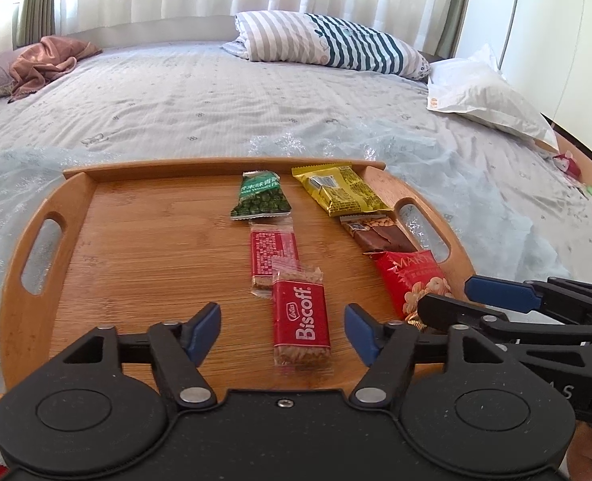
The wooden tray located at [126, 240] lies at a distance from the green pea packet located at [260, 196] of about 5 inches.
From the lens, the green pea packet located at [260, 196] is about 10 inches away.
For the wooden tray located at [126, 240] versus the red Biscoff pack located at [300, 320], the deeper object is the wooden tray.
